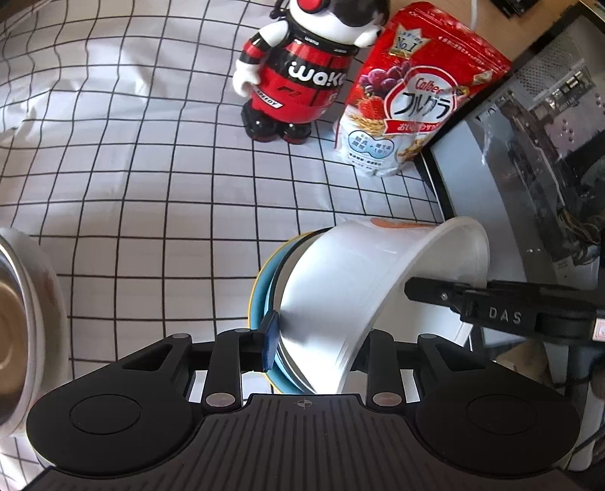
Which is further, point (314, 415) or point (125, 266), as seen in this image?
point (125, 266)

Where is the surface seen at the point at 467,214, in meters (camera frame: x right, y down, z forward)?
(0.237, -0.051, 0.358)

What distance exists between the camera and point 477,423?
0.046 meters

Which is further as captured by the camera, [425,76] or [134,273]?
[425,76]

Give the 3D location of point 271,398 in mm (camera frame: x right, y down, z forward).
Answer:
(-8, 37, 63)

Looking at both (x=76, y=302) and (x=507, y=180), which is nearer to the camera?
(x=76, y=302)

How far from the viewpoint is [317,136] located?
0.373 m

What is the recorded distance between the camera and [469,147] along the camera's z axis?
347mm

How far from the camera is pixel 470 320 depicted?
5.46 inches

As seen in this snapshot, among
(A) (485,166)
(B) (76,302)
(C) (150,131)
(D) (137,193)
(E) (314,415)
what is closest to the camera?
(E) (314,415)

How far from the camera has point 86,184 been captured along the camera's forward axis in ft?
0.745

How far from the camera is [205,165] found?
0.291 metres

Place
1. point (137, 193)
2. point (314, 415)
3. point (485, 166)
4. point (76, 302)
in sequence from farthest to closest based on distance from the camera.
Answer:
point (485, 166) → point (137, 193) → point (76, 302) → point (314, 415)

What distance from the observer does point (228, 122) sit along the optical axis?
0.322 meters

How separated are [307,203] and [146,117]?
0.746ft

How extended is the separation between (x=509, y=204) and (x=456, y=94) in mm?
160

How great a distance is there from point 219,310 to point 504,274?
0.339 m

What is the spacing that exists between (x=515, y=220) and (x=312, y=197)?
26.4 centimetres

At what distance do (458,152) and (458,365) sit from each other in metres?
0.392

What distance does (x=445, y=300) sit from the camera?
159 mm

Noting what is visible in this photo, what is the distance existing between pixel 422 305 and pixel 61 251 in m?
0.318

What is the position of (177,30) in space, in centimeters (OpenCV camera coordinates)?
(-15.1, -26.4, 23.7)

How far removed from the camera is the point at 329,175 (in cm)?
35.6
